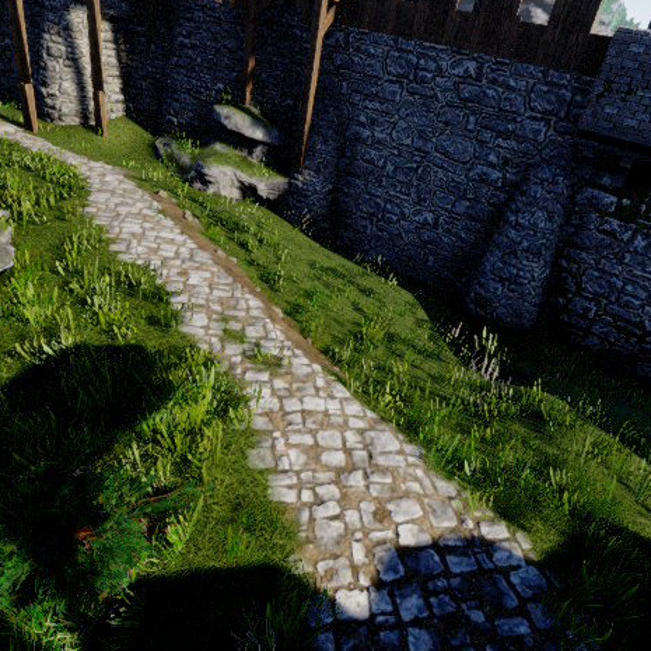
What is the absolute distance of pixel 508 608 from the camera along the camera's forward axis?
4.85 meters

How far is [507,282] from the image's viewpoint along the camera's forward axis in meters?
13.3

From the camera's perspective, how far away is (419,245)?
1622 cm

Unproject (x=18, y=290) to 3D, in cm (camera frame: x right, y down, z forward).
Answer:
(-510, -64, 804)

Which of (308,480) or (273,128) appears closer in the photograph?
(308,480)

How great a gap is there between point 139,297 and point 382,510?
5.62 meters

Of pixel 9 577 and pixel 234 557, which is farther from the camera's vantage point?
pixel 234 557

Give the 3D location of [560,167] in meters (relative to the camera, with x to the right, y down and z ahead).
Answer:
(7.08, -4.75, 12.43)

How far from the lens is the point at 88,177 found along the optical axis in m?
12.9

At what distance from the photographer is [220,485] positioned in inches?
218

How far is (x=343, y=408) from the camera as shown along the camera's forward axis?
274 inches

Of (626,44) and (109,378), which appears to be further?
(626,44)

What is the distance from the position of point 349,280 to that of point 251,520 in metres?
9.81

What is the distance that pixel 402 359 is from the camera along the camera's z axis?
404 inches

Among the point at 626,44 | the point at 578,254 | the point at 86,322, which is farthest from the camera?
the point at 578,254

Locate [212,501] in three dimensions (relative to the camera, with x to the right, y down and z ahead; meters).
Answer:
(-1.22, 1.92, 5.36)

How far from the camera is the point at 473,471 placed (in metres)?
6.55

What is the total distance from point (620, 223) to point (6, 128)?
2080 cm

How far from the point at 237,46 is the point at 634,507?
18461 mm

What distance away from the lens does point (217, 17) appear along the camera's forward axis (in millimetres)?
16360

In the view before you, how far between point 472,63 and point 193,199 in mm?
9932

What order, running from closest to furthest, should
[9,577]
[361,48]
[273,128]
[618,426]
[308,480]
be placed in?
[9,577] → [308,480] → [618,426] → [361,48] → [273,128]

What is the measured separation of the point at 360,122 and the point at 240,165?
4.80 m
